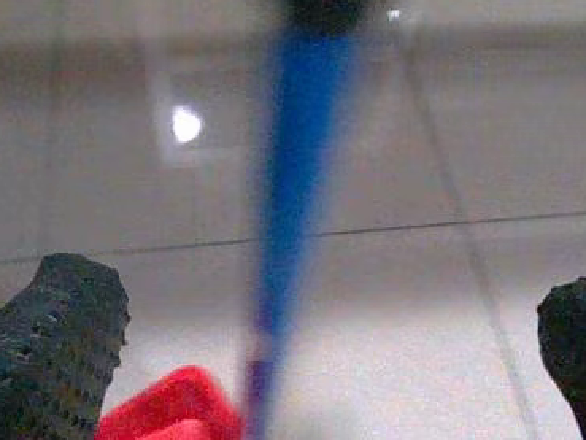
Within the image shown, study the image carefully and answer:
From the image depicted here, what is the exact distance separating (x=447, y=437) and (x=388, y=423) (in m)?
0.067

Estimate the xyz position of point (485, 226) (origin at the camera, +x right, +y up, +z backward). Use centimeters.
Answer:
(25.4, -0.9, -84.2)

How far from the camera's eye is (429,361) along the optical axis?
29.34 inches

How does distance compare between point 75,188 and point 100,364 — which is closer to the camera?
point 100,364

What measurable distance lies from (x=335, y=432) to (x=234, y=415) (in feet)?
0.477

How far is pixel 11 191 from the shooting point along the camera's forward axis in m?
0.853

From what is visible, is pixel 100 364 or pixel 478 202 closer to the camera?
pixel 100 364

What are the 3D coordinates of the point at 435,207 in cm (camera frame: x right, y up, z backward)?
(19.1, 1.7, -85.2)

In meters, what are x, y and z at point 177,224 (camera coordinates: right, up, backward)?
(-0.152, -0.006, -0.838)

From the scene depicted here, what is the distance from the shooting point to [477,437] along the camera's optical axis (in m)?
0.700

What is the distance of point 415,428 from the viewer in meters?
0.703

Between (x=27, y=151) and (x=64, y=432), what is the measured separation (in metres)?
0.884

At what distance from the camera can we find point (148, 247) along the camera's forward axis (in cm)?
81.8

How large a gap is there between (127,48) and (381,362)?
0.609 metres

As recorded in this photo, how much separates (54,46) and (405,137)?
21.60 inches

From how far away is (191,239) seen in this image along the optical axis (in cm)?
82.7

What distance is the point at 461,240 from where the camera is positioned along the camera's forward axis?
83.0 cm

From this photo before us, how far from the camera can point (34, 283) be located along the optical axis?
87mm

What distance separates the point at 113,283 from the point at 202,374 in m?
0.544

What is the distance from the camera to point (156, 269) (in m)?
0.803
